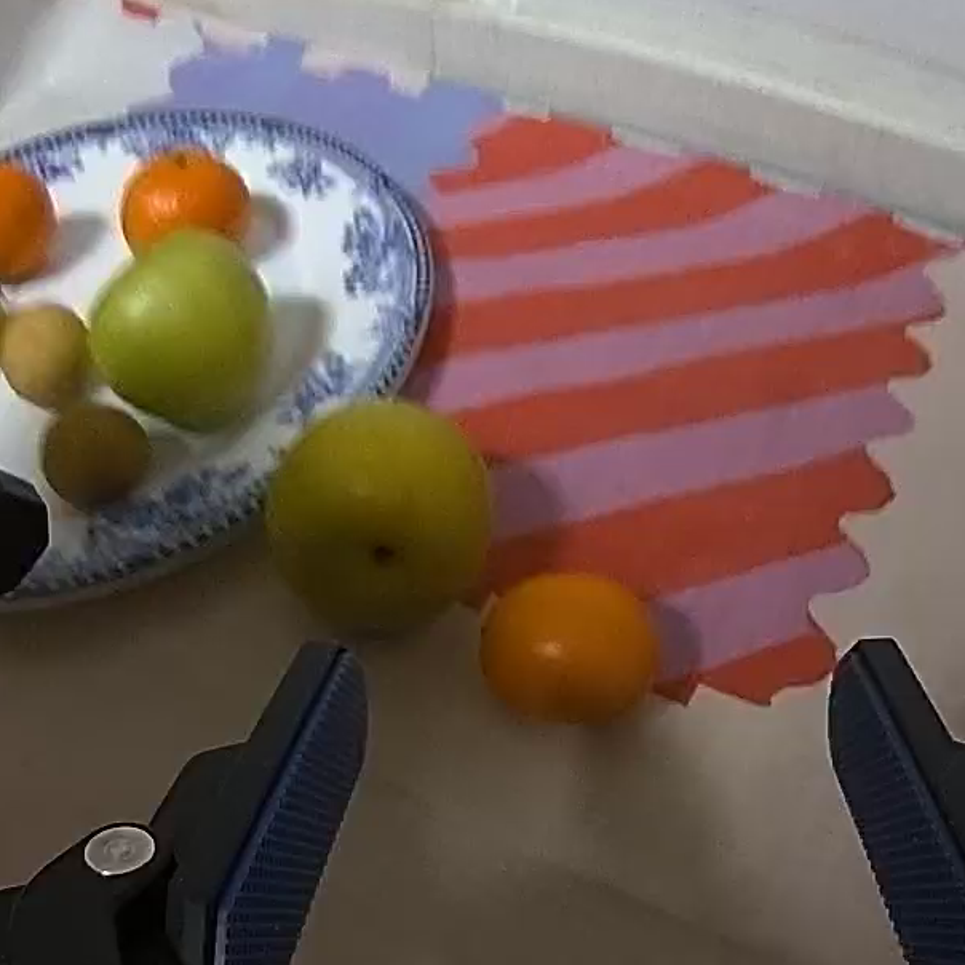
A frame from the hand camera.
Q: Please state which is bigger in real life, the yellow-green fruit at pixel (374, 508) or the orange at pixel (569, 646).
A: yellow-green fruit
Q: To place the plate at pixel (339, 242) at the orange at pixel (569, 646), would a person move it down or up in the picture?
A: down
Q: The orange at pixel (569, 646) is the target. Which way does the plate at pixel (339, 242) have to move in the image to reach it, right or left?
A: right
